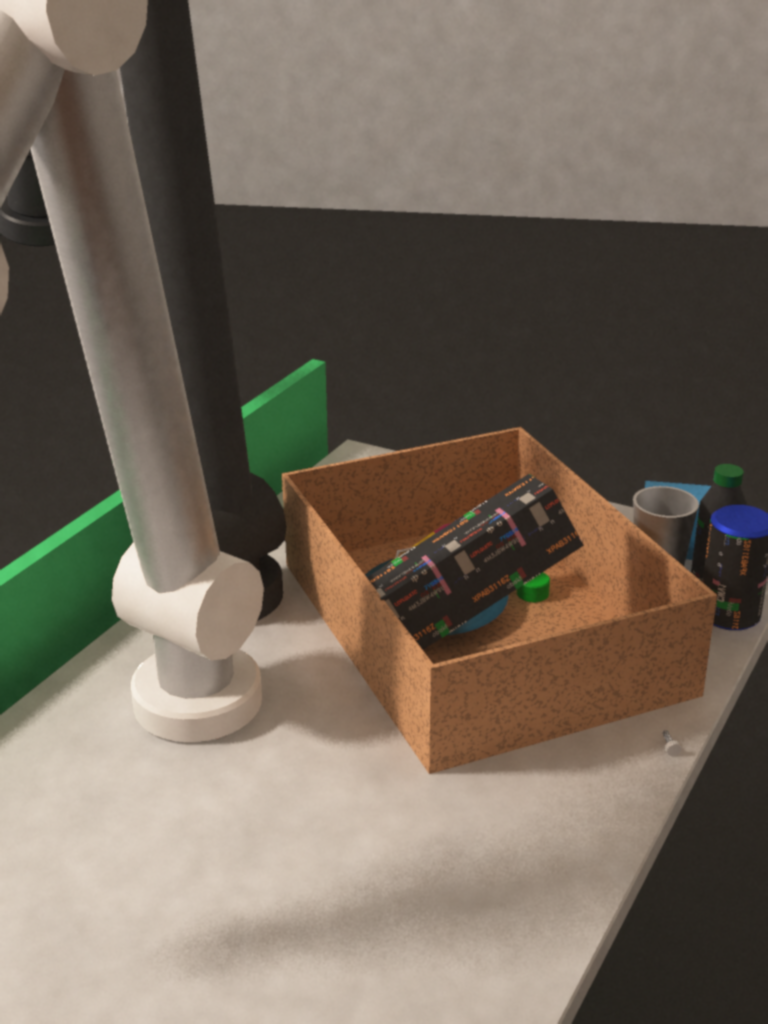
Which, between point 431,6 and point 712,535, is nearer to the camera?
point 712,535

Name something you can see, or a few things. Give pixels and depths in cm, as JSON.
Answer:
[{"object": "cylinder", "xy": [535, 589], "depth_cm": 149.1}, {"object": "bolt", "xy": [671, 744], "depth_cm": 127.1}]

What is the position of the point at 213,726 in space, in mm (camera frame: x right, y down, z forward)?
(-162, 203, 1290)

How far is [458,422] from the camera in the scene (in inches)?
133.70

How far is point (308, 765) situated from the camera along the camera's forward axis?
49.94 inches

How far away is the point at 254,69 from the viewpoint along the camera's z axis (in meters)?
4.765

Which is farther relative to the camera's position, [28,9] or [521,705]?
[521,705]

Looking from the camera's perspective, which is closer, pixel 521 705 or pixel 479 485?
pixel 521 705

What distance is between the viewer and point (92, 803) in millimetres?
1225

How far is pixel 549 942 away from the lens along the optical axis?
3.542ft

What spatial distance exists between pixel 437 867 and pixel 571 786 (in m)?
0.162

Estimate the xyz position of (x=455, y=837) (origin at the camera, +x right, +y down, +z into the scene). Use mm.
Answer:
(62, 283, 1184)

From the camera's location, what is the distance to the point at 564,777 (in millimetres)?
1252

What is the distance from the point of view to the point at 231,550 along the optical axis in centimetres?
142.6

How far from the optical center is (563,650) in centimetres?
125.2

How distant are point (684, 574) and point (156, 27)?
713 millimetres

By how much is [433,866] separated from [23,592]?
519mm

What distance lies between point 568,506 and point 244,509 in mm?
369
